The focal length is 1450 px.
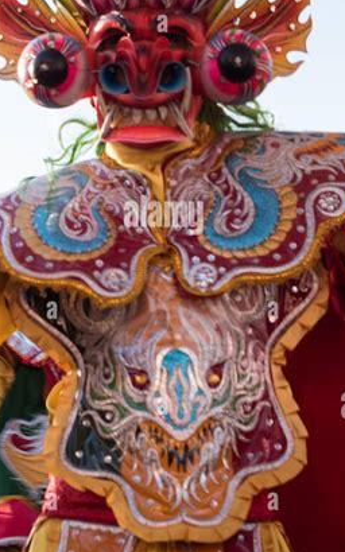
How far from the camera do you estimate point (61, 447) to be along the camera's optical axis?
145 inches

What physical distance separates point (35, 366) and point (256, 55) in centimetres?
221

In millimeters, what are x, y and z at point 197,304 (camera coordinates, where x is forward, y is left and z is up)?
(3776, -65, -75)

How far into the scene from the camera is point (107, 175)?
3.97 meters

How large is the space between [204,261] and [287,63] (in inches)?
30.6

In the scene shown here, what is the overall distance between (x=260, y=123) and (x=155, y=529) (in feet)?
4.14

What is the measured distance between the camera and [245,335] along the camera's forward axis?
3778mm

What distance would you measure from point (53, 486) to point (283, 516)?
0.72 m

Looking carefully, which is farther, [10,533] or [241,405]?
[10,533]

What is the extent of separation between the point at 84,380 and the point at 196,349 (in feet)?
1.00

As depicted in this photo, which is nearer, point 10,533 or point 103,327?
point 103,327

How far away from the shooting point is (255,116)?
4178 mm

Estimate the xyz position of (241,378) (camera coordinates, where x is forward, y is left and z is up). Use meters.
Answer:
(3.73, -0.18, -0.26)

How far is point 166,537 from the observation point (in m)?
3.57

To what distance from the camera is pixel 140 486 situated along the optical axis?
362 centimetres

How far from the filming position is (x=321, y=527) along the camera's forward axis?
411cm

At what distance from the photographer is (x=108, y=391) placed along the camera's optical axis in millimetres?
3728

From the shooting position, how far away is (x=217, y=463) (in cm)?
366

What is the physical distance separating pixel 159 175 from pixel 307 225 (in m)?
0.43

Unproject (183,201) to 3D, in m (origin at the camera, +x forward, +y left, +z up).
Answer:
(3.91, -0.03, 0.20)
